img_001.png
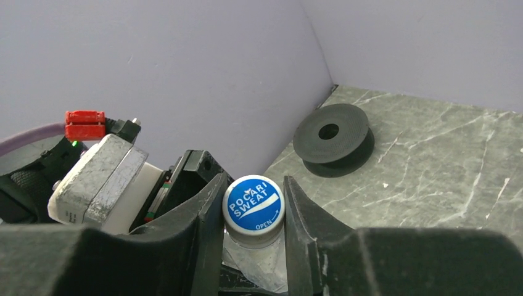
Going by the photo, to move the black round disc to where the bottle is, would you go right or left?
Left
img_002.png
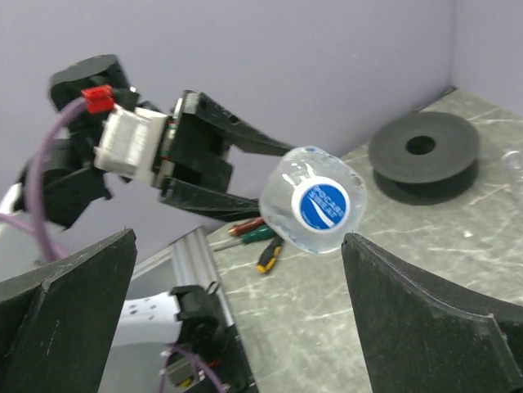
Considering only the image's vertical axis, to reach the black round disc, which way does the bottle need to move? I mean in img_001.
Up
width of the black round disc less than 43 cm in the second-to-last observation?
Yes
